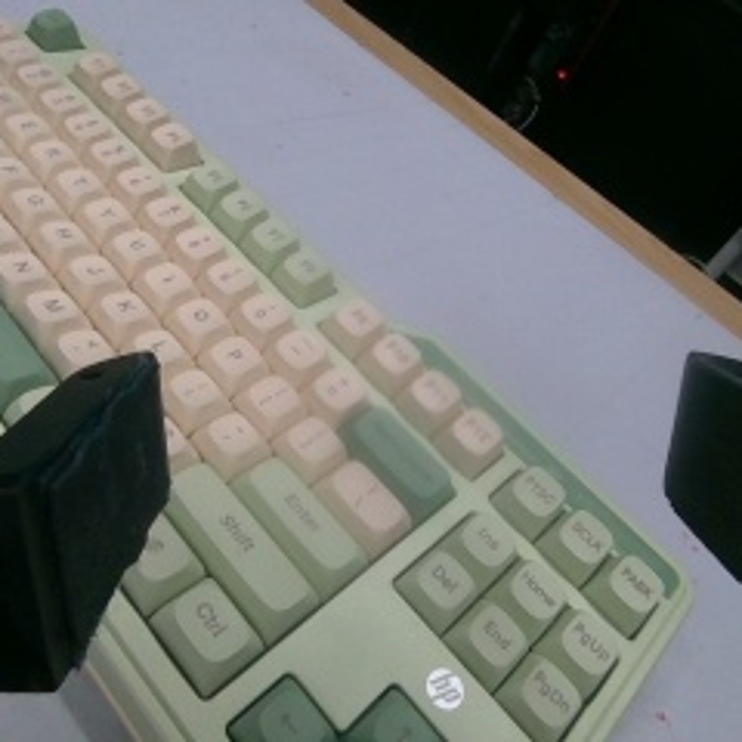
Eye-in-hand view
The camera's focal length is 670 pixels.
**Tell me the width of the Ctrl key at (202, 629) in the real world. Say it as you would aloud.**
Eighteen millimetres.

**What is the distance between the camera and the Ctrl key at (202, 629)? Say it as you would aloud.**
One hundred fifty-four millimetres.

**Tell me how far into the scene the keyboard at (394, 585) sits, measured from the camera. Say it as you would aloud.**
One hundred eighty-four millimetres.

